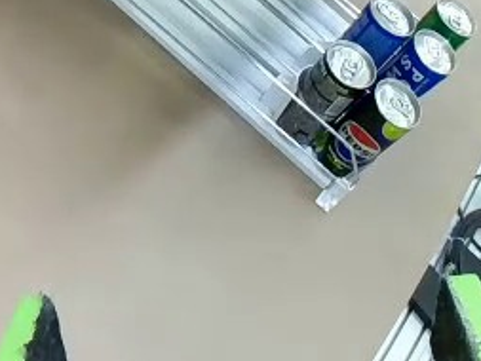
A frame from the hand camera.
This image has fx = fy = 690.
I'd like the distance from the camera to the rack at (244, 35).
A. 748 mm
B. 474 mm
C. 301 mm
A
gripper aperture needed for the dark can at (341, 76)?
A. 50 mm
B. 74 mm
A
How far back from the lens is the green can at (451, 19)?
A. 480 mm
B. 677 mm
B
